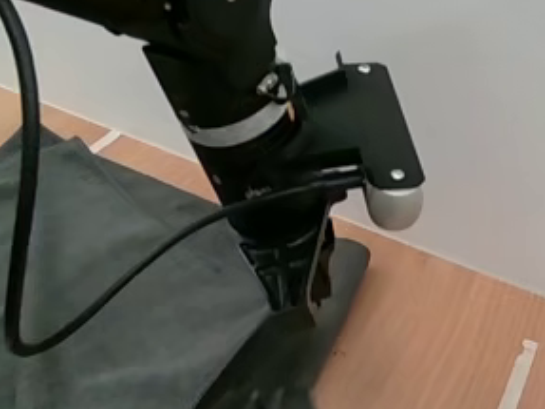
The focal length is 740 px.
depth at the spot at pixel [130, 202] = 26 inches
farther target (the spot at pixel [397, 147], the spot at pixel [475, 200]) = the spot at pixel [475, 200]
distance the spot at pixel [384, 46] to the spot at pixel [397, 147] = 8 inches
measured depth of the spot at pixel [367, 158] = 15 inches
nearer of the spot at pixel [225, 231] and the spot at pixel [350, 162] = the spot at pixel [350, 162]
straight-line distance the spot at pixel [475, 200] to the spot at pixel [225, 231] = 8 inches
